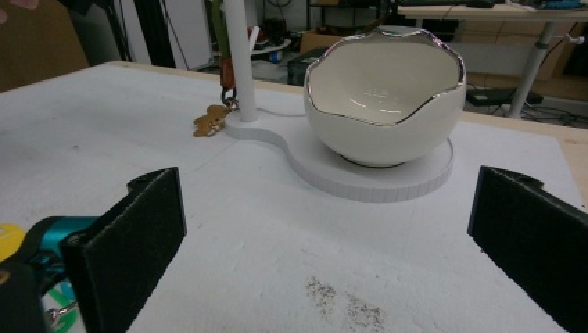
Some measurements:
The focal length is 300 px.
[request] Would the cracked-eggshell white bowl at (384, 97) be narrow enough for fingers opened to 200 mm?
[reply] Yes.
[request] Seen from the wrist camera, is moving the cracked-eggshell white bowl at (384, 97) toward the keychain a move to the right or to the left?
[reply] Left.
